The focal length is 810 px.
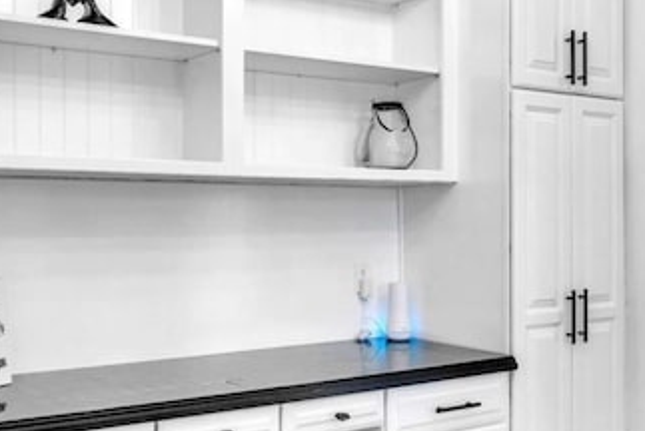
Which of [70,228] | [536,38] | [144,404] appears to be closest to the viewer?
[144,404]

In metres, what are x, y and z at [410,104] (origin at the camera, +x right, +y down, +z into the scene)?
(0.34, -0.43, 3.23)

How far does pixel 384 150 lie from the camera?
304 centimetres

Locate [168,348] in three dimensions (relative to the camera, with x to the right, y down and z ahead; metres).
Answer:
(-0.53, 0.45, 2.73)

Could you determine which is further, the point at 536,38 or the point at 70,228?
the point at 536,38

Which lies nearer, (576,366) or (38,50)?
(38,50)

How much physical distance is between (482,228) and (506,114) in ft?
1.36

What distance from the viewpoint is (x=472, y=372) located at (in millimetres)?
2800

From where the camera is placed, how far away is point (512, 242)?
9.60 feet

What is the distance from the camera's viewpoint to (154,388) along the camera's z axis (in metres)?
2.28

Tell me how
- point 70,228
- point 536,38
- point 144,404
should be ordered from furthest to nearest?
point 536,38 → point 70,228 → point 144,404

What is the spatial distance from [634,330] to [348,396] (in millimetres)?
1370

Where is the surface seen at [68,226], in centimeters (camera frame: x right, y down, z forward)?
(-81, 3, 252)

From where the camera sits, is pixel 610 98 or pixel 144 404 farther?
pixel 610 98

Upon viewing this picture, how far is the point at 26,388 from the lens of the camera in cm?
223

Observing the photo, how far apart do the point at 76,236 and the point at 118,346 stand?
0.39m

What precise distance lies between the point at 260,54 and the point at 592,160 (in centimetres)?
135

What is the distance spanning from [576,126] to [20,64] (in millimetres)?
1990

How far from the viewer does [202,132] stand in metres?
2.60

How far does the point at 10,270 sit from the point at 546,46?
2.01 m

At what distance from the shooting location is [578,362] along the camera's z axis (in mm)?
3111

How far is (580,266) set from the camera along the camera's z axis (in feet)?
10.2

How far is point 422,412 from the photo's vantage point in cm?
269
